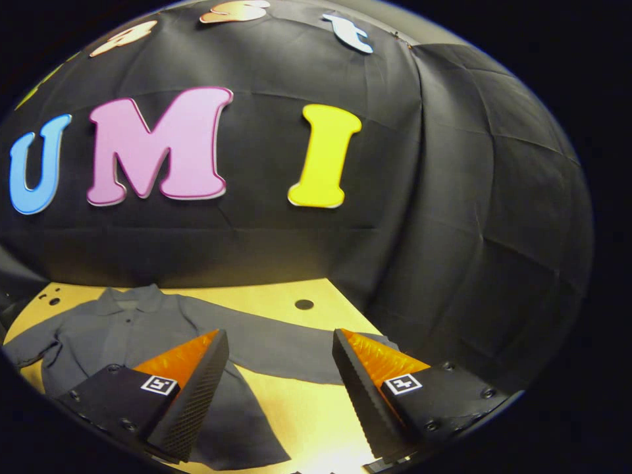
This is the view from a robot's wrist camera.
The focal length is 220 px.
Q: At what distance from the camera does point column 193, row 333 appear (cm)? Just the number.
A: 37.9
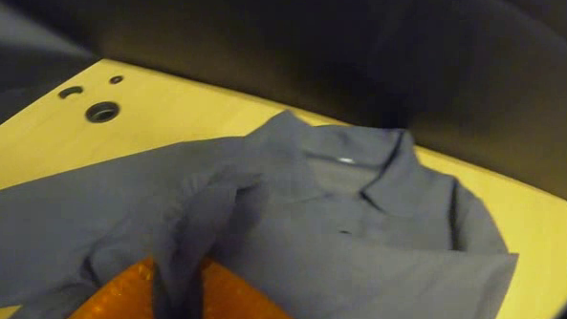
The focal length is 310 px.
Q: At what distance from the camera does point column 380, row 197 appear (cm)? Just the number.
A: 33.3
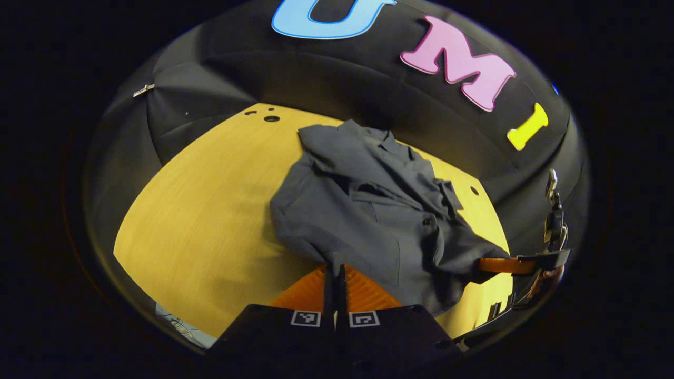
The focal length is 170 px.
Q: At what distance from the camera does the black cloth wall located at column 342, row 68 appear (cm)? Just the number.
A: 35.2
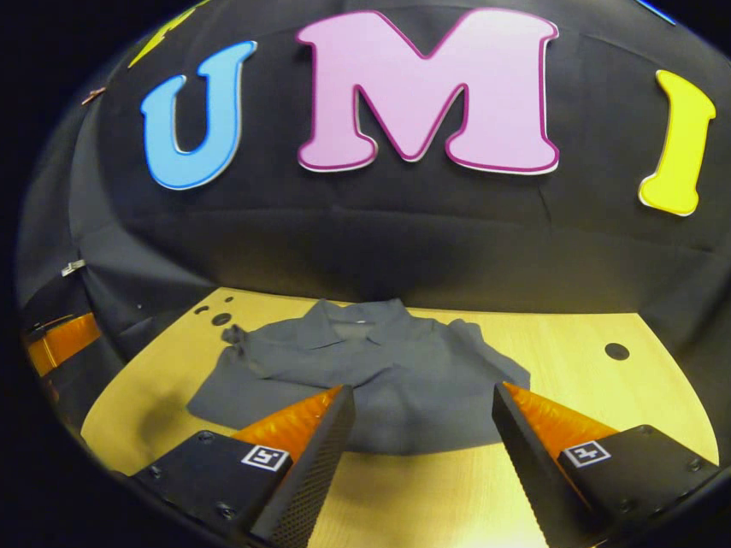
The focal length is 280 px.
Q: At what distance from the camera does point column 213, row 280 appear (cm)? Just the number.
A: 70.4
